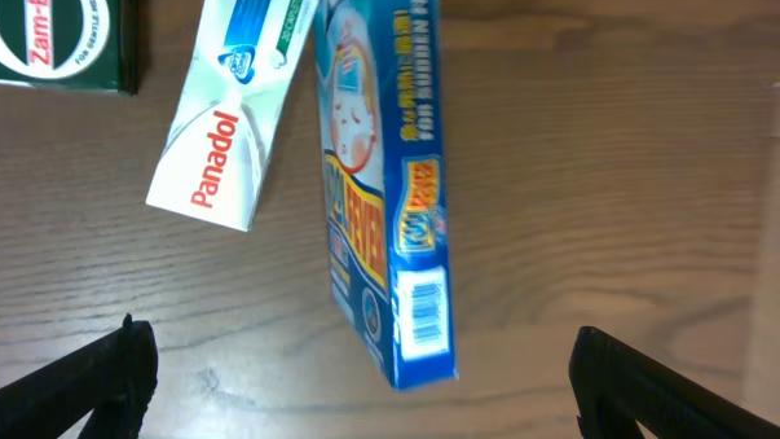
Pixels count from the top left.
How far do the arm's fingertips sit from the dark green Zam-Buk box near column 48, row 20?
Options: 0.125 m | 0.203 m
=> 0.203 m
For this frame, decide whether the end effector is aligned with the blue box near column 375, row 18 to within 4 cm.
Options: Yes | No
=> No
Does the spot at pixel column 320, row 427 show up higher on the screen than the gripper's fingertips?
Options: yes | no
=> no
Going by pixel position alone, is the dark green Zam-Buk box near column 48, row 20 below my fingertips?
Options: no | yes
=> no
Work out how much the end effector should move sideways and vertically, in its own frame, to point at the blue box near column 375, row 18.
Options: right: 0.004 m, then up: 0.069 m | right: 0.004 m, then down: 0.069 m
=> right: 0.004 m, then up: 0.069 m
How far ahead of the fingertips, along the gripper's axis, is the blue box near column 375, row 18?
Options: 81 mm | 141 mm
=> 81 mm
